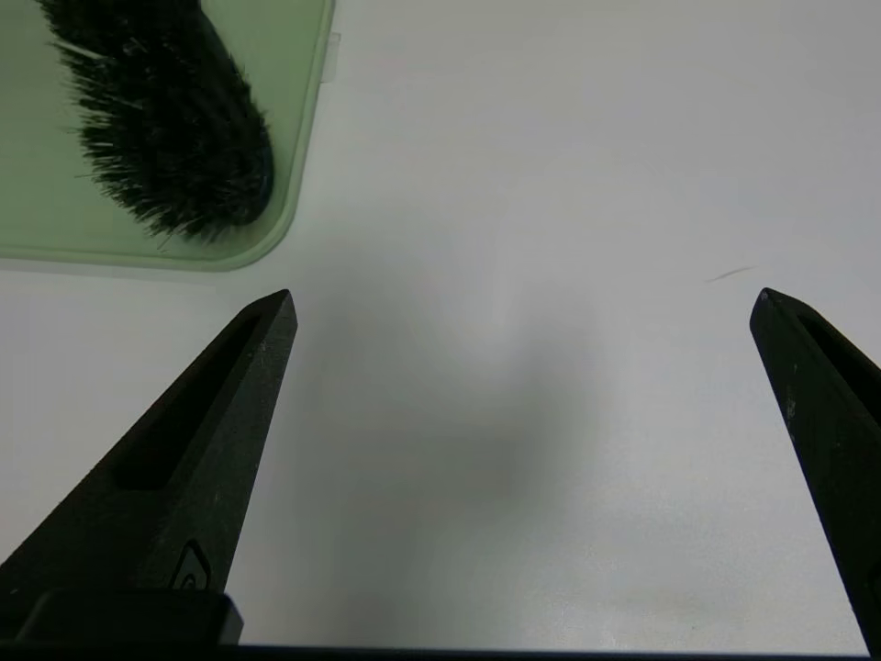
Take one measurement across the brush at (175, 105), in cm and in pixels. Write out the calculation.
True span ~ 6.4 cm
Edge pixels: (78, 134), (247, 84)
Span in pixels = sqrt((247 - 78)**2 + (134 - 84)**2) = 176 px
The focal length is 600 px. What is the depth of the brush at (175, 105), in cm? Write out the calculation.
Distance from the camera = focal length * true span / span in pixels = 600 * 6.4 / 176 = 21.8 cm
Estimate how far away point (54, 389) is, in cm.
26.0
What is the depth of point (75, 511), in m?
0.066
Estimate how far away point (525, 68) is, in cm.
30.0
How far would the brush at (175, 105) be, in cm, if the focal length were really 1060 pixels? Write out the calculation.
Distance from the camera = focal length * true span / span in pixels = 1060 * 6.4 / 176 = 38.5 cm
